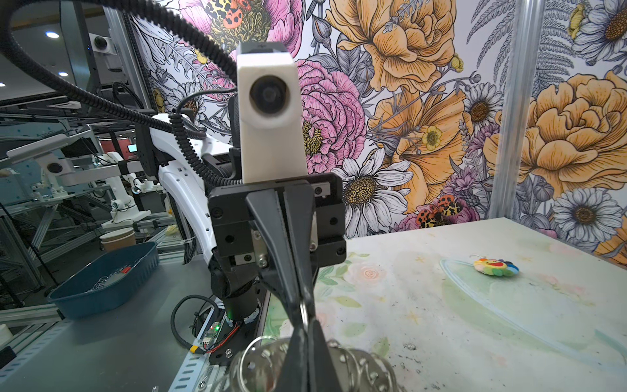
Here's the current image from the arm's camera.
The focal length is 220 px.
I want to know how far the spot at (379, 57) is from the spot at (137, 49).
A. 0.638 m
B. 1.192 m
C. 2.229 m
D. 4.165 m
A.
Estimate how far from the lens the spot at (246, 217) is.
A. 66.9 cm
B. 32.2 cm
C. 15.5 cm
C.
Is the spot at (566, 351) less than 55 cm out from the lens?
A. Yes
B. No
A.
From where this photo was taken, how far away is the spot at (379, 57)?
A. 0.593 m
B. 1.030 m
A.
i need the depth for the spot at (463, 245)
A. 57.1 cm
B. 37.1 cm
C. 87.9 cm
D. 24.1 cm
A.
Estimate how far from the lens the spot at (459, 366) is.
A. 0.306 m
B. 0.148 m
A.
